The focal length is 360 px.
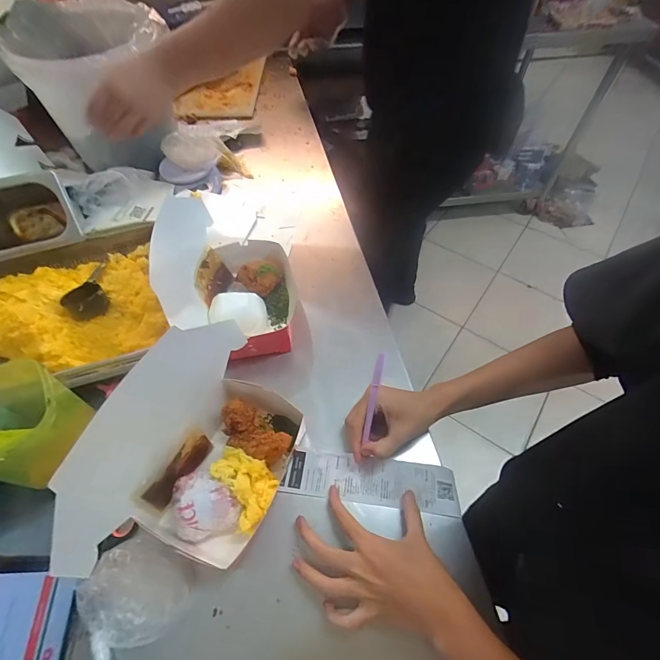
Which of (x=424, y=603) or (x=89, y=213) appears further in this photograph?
(x=89, y=213)

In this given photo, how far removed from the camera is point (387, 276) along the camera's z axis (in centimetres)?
157.1

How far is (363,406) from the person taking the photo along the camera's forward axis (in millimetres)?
442

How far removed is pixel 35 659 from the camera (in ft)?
1.099

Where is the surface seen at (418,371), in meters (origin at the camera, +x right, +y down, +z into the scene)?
(0.353, 0.165, 1.443)

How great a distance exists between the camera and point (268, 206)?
740 mm

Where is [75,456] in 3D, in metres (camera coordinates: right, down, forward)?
(-0.217, 0.108, 0.308)

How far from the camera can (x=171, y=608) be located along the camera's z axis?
37.5 cm

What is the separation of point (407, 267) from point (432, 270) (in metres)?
0.214

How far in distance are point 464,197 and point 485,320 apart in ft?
2.030

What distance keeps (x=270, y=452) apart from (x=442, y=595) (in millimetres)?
218

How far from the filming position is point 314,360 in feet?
1.764

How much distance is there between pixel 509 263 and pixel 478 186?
1.281ft

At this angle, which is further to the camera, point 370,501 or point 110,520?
point 370,501

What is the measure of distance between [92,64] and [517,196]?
5.855 ft

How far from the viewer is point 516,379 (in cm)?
44.8

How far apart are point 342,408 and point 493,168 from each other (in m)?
1.600

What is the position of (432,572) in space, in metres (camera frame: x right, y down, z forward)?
(0.097, 0.229, 0.343)

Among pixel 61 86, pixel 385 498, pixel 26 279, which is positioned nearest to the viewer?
pixel 385 498

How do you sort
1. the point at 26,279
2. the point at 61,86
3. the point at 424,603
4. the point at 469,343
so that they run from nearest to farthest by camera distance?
1. the point at 424,603
2. the point at 26,279
3. the point at 61,86
4. the point at 469,343

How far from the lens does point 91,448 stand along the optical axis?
32.5 cm

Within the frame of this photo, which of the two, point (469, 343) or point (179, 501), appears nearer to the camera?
point (179, 501)

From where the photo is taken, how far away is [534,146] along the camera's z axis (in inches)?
66.63
